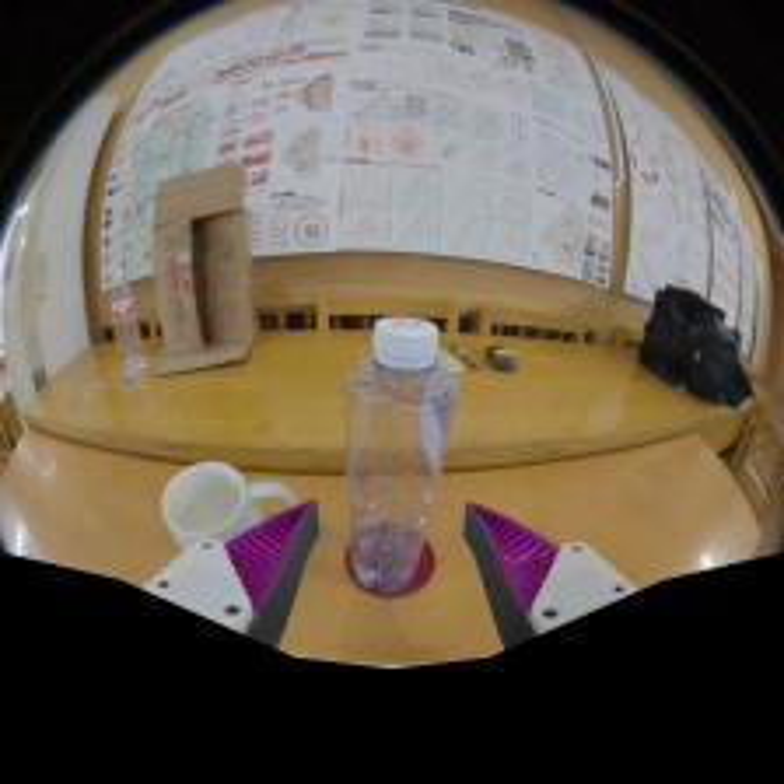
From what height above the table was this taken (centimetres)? 28.1 cm
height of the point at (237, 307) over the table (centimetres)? 13.3 cm
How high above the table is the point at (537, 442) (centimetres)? 4.1 cm
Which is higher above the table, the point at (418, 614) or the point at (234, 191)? the point at (234, 191)
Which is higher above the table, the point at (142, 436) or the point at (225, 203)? the point at (225, 203)
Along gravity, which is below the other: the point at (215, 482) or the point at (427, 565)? the point at (427, 565)
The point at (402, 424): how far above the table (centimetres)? 19.4 cm
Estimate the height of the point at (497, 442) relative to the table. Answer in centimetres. 4.4 cm
